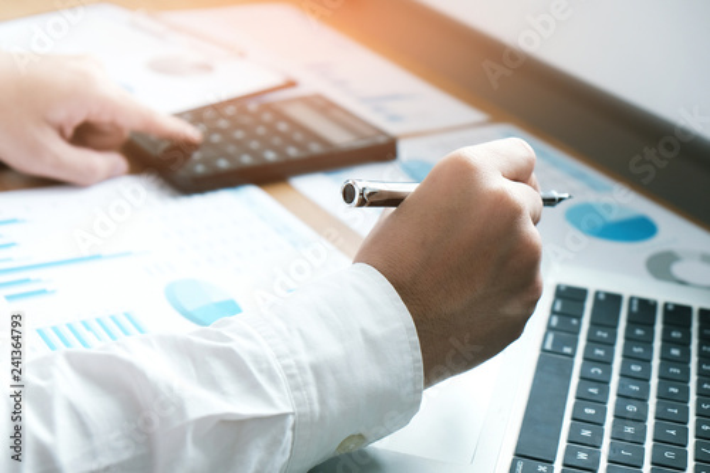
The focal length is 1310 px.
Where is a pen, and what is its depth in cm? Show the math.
Pixel: (403, 191)
Edge pixels: (341, 191), (571, 196)
Size in pixels = √((571 − 341)² + (196 − 191)²) = 230 px
Physical size ≈ 12.3 cm
Depth = focal length × physical size ÷ size in pixels = 1310 × 12.3 ÷ 230 = 70.1 cm
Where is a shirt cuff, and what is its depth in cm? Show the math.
Pixel: (344, 362)
Edge pixels: (342, 272), (345, 450)
Size in pixels = √((345 − 342)² + (450 − 272)²) = 178 px
Physical size ≈ 9.0 cm
Depth = focal length × physical size ÷ size in pixels = 1310 × 9.0 ÷ 178 = 66.2 cm
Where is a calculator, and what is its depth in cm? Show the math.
Pixel: (264, 142)
Edge pixels: (137, 154), (392, 137)
Size in pixels = √((392 − 137)² + (154 − 137)²) = 256 px
Physical size ≈ 18.9 cm
Depth = focal length × physical size ÷ size in pixels = 1310 × 18.9 ÷ 256 = 96.7 cm
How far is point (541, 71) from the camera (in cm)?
106.4
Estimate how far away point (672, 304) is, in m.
0.807
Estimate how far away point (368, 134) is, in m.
0.990
